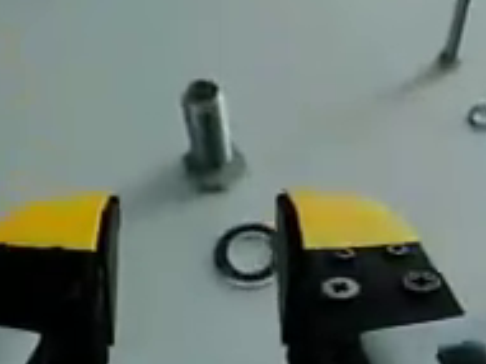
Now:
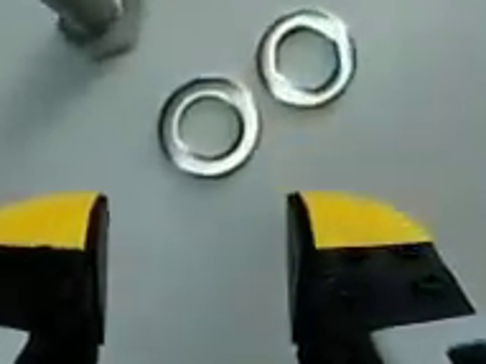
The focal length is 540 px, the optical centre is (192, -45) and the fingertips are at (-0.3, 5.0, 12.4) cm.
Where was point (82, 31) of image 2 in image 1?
[202, 162]
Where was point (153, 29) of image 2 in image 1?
[244, 186]
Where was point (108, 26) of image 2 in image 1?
[220, 166]
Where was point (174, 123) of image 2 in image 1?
[230, 246]
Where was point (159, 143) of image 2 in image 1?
[216, 256]
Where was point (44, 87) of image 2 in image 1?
[155, 191]
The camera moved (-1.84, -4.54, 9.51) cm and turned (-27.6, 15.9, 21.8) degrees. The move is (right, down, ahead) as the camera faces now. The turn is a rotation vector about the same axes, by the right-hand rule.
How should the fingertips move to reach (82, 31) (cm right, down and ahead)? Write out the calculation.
Same point in image 1: (202, 162)
Lens distortion: too large to triangulate
Depth by eye ≈ 19.0 cm
Right of the camera = (x - centre x) · depth / focal length = (82 - 192) · 19.0 / 540 = -3.9 cm
Down from the camera = (y - centre y) · depth / focal length = (31 - (-45)) · 19.0 / 540 = 2.7 cm
From the fingertips = (right, down, depth) - fingertips = (-3.9, 2.7, 19.0) - (-0.3, 5.0, 12.4) = (-3.6, -2.3, 6.6) cm
If I closed now, would that point be between the fingertips? no
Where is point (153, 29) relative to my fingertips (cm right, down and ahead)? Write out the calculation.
Same point in image 1: (244, 186)
Lens distortion: too large to triangulate
Depth by eye ≈ 20.5 cm
Right of the camera = (x - centre x) · depth / focal length = (153 - 192) · 20.5 / 540 = -1.5 cm
Down from the camera = (y - centre y) · depth / focal length = (29 - (-45)) · 20.5 / 540 = 2.8 cm
From the fingertips = (right, down, depth) - fingertips = (-1.5, 2.8, 20.5) - (-0.3, 5.0, 12.4) = (-1.2, -2.2, 8.1) cm
If I closed now, would that point be between the fingertips? no
